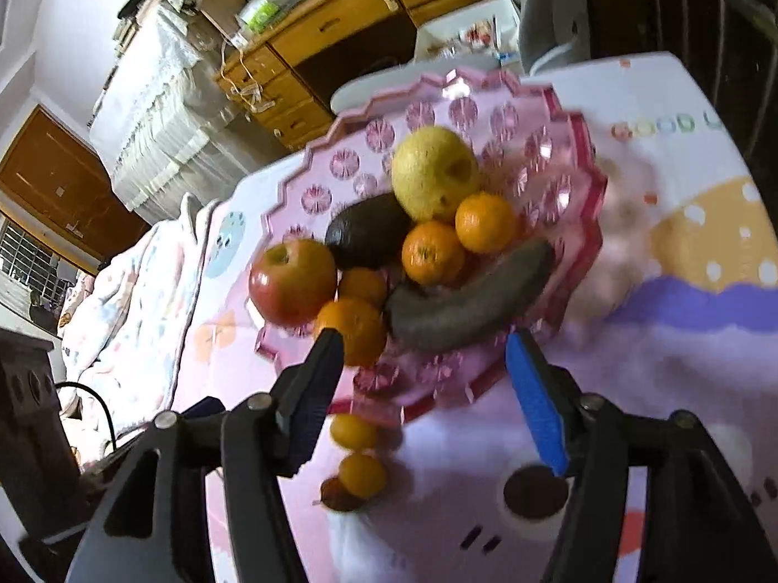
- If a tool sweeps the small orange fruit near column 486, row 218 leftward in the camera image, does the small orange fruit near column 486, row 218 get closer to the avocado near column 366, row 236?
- yes
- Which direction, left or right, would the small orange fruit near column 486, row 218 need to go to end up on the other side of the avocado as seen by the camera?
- left
